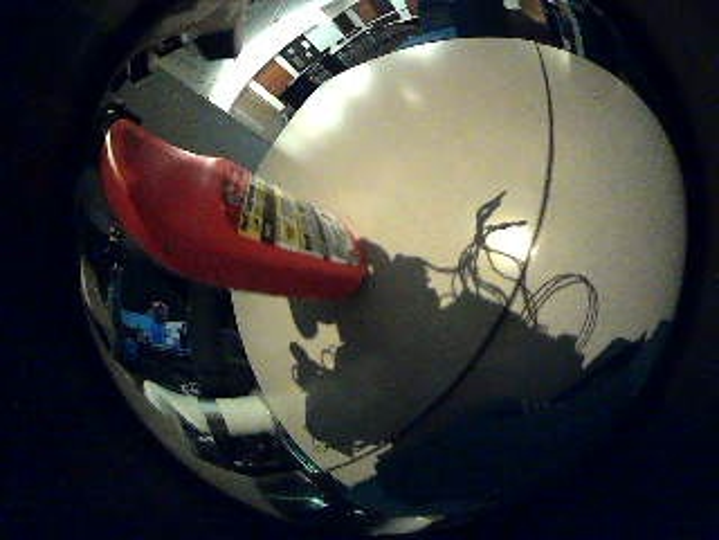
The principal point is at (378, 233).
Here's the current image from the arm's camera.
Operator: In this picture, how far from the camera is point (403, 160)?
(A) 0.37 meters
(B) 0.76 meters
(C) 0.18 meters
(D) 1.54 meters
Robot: (C)
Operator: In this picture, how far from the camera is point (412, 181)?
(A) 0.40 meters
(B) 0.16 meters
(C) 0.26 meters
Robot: (B)
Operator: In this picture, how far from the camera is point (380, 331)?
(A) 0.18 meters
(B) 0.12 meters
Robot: (B)
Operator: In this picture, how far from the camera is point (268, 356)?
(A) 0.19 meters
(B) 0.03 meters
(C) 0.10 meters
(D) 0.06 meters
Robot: (A)
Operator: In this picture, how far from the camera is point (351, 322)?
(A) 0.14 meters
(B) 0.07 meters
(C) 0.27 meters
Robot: (A)
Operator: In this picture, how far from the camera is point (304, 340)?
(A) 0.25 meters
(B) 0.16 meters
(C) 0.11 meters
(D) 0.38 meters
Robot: (B)
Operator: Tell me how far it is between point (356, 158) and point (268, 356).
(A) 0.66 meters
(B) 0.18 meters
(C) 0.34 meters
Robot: (C)
